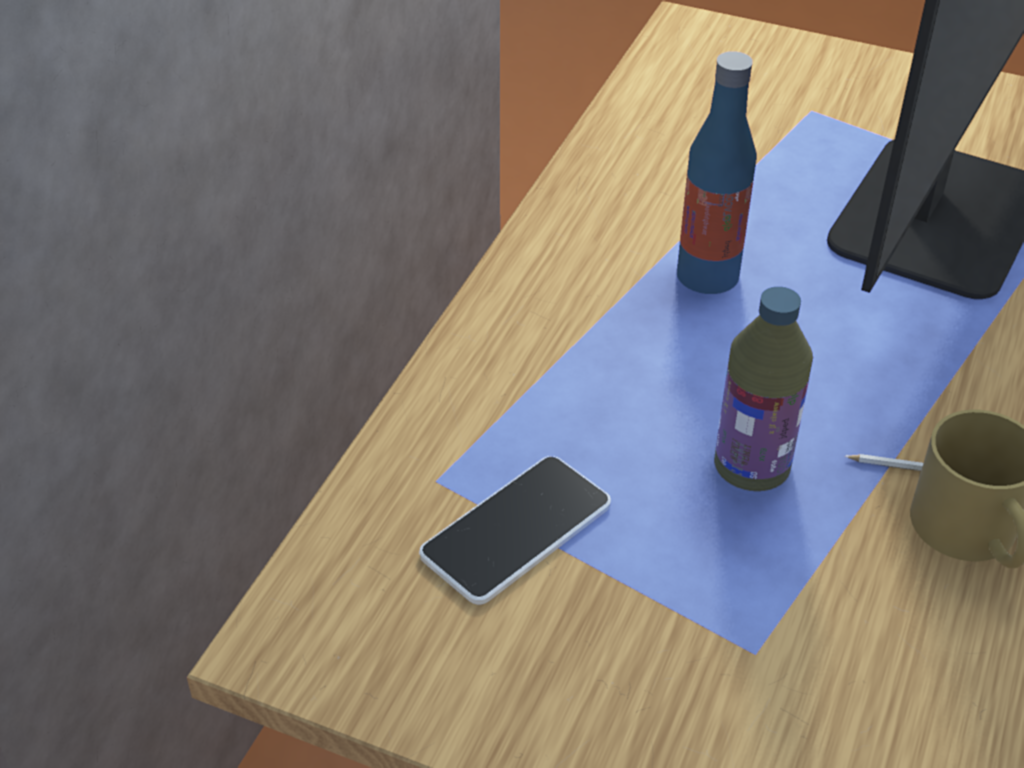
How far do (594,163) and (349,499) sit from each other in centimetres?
51.7

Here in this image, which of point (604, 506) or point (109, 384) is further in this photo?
point (109, 384)

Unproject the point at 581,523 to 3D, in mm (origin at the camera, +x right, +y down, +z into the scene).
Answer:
(55, 110, 1136)

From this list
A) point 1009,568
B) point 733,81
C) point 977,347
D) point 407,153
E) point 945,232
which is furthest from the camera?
point 407,153

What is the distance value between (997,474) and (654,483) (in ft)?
0.895

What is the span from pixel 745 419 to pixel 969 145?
0.581 meters

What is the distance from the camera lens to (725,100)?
4.016 feet

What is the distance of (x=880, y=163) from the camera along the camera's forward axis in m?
1.488

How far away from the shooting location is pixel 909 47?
296.7cm

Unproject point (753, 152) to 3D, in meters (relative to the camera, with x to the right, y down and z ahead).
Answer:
(0.211, -0.203, 1.263)

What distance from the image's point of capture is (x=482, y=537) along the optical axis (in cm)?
112.4

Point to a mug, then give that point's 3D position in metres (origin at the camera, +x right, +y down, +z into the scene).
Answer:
(966,504), at (0.341, 0.090, 1.081)

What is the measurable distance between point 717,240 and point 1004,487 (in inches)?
14.36

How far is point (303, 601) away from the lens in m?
1.090

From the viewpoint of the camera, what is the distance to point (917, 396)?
1252mm

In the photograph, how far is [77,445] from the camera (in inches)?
48.30

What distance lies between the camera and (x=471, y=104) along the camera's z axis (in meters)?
1.865

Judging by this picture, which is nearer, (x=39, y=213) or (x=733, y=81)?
(x=39, y=213)
